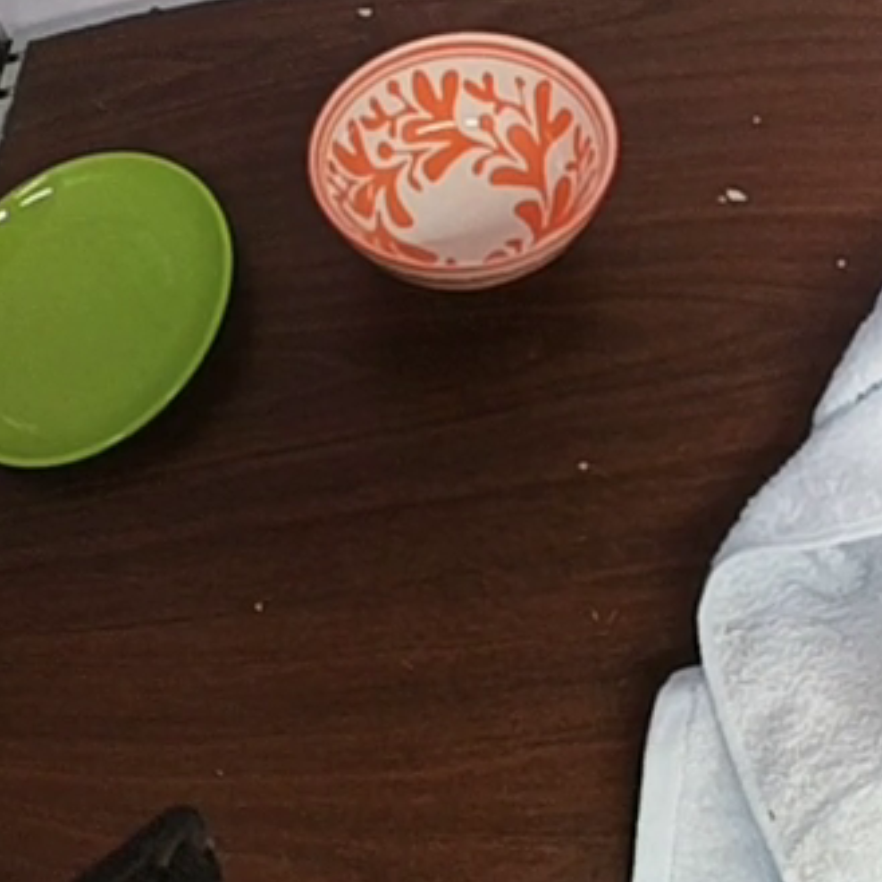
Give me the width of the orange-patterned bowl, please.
113 millimeters.
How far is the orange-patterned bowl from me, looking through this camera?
369 millimeters.
